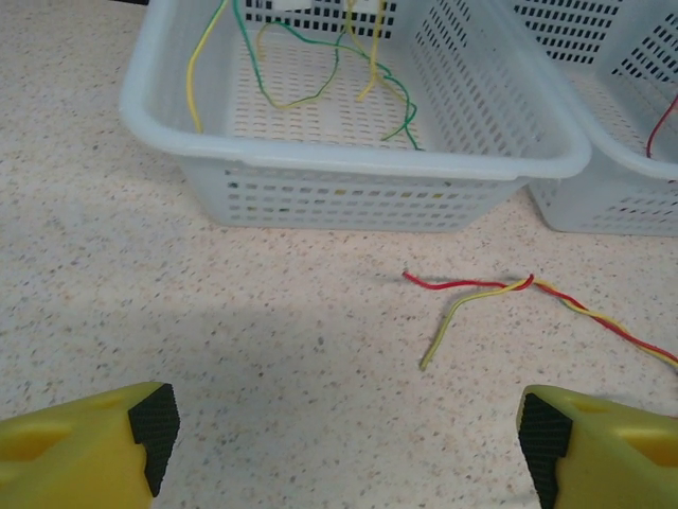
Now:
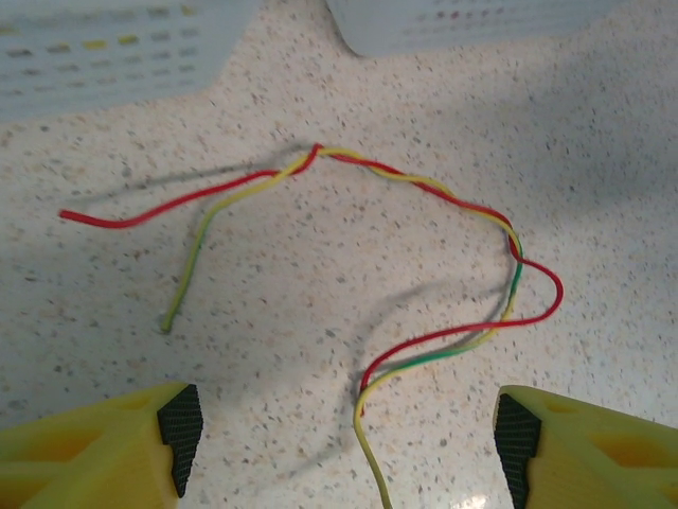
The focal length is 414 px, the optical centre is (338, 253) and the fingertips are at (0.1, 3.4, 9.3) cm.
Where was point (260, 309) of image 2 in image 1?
[482, 374]
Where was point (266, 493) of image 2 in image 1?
[482, 507]
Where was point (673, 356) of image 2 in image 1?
out of view
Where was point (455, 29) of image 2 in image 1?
[631, 220]
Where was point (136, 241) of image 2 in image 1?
[408, 309]
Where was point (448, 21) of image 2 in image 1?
[628, 214]
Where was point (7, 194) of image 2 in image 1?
[343, 267]
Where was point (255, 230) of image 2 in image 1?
[481, 322]
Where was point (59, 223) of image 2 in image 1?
[367, 289]
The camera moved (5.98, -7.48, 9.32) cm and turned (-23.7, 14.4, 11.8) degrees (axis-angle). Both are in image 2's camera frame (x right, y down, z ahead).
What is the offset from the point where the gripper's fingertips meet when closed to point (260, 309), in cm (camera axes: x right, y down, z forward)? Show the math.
In image 1: (482, 374)
Lens distortion: small
Without the rotation = (482, 374) rotated by (23.7, -14.4, -11.8) degrees = (373, 179)
Disparity in y = 179 - 309 = -130 px
Pixels from centre = 179 - 253 = -74 px
Depth = (focal length * move down - pixels from centre * move ahead) / disparity = (414 * (-7.48) - (-74) * 9.32) / (-130) = (-3096.72 - (-689.68)) / (-130) = -2407.04 / (-130) = 18.5 cm
Right of the camera = (x - centre x) * depth / focal length = (260 - 338) * 18.5 / 414 = -3.5 cm
Down from the camera = (y - centre y) * depth / focal length = (309 - 253) * 18.5 / 414 = 2.5 cm
Offset = (right, down, depth) - fingertips = (-3.5, 2.5, 18.5) - (0.1, 3.4, 9.3) = (-3.6, -0.9, 9.2) cm
Would closing now pinch that exact spot? no
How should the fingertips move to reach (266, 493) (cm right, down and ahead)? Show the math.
In image 1: (482, 507)
Lens distortion: small
Without the rotation = (482, 507) rotated by (23.7, -14.4, -11.8) degrees = (385, 285)
Disparity in y = 285 - 493 = -208 px
Pixels from centre = 285 - 253 = 32 px
Depth = (focal length * move down - pixels from centre * move ahead) / disparity = (414 * (-7.48) - 32 * 9.32) / (-208) = (-3096.72 - 298.24) / (-208) = -3394.96 / (-208) = 16.3 cm
Right of the camera = (x - centre x) * depth / focal length = (266 - 338) * 16.3 / 414 = -2.8 cm
Down from the camera = (y - centre y) * depth / focal length = (493 - 253) * 16.3 / 414 = 9.4 cm
Offset = (right, down, depth) - fingertips = (-2.8, 9.4, 16.3) - (0.1, 3.4, 9.3) = (-2.9, 6.0, 7.0) cm
Would closing now pinch that exact spot? no
